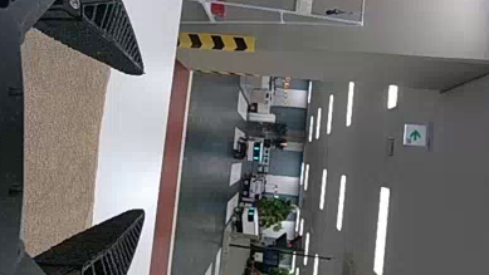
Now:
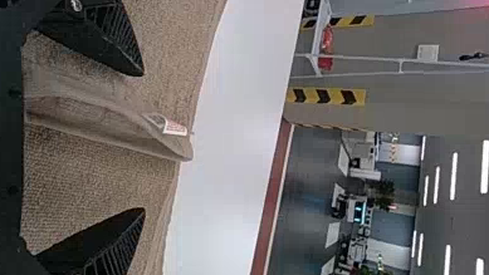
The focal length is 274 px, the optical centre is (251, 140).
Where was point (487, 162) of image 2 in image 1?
[351, 101]
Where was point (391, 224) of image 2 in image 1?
[285, 160]
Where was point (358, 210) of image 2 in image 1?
[256, 149]
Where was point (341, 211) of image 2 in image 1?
[242, 152]
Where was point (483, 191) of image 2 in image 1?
[347, 124]
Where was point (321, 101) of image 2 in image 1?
[216, 47]
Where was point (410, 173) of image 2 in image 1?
[299, 115]
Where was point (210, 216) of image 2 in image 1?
[127, 128]
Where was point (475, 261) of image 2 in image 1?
[340, 177]
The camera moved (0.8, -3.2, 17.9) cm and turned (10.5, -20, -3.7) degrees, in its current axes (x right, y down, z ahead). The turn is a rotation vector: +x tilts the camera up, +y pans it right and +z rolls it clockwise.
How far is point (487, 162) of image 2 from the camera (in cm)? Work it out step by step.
Same point in image 1: (351, 101)
Lens distortion: small
Corrected for the turn = (351, 101) rotated by (-10.5, 20, 3.7) degrees = (481, 160)
Shift in x = 481 - 487 = -6 px, too small to triangulate
Depth by eye ~ 498.4 cm
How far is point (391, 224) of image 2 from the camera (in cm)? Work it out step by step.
Same point in image 1: (285, 160)
Lens distortion: small
Corrected for the turn = (285, 160) rotated by (-10.5, 20, 3.7) degrees = (391, 224)
Shift in x = 391 - 391 = 0 px, too small to triangulate
Depth by eye ~ 1137.7 cm
